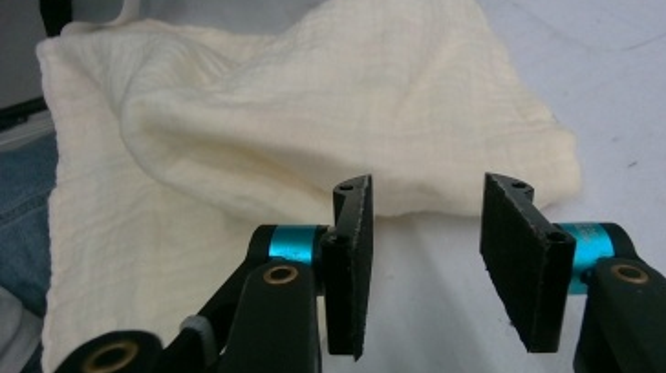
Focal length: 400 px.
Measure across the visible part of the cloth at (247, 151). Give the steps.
Physical span ~ 23.3 cm
Endpoints: (52, 205), (516, 77)
Span in the image = sqrt((516 - 52)**2 + (205 - 77)**2) = 481 px
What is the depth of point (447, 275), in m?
0.146
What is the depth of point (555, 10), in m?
0.235
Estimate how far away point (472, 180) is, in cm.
15.6
